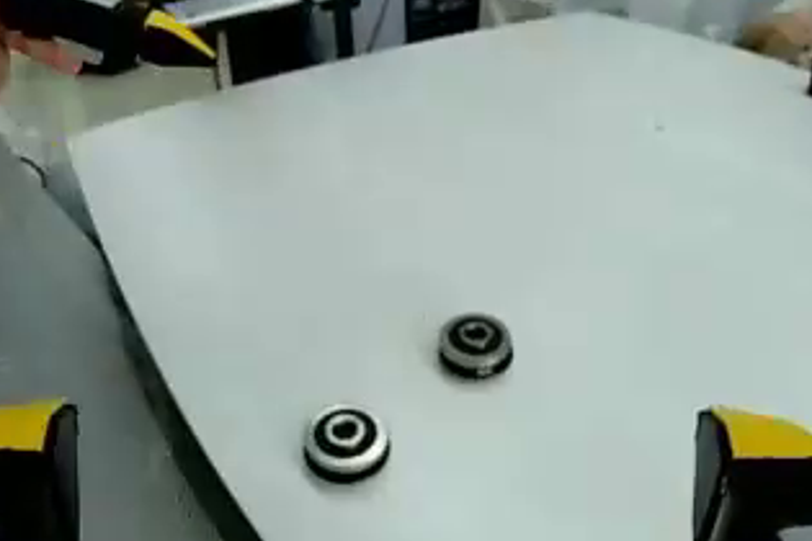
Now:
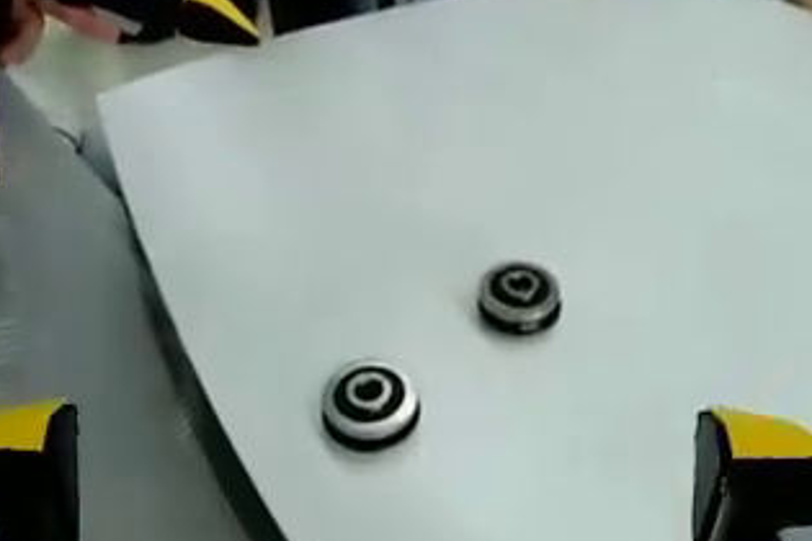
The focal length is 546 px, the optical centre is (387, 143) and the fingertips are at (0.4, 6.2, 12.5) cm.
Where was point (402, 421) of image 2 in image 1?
[375, 457]
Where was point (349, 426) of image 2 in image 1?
[328, 461]
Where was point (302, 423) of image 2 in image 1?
[286, 458]
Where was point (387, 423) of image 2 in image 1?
[362, 459]
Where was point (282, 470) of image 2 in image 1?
[270, 498]
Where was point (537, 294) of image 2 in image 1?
[491, 343]
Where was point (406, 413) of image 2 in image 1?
[378, 450]
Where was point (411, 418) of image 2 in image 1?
[382, 454]
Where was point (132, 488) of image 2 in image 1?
[124, 516]
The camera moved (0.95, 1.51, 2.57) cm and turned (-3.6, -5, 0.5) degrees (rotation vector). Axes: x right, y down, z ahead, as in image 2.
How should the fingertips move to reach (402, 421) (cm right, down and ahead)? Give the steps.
In image 1: (375, 457)
Lens distortion: too large to triangulate
Depth by eye: about 20.4 cm
Right of the camera: about 0.6 cm
Down from the camera: about 11.4 cm
From the fingertips = (right, down, depth) - fingertips = (0.6, 11.4, 20.4) - (0.4, 6.2, 12.5) = (0.2, 5.2, 7.9) cm
Between the fingers? no
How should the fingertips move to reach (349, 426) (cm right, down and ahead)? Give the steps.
In image 1: (328, 461)
Lens distortion: too large to triangulate
Depth by eye: about 20.5 cm
Right of the camera: about -1.6 cm
Down from the camera: about 11.8 cm
From the fingertips = (right, down, depth) - fingertips = (-1.6, 11.8, 20.5) - (0.4, 6.2, 12.5) = (-2.0, 5.6, 8.0) cm
Between the fingers? no
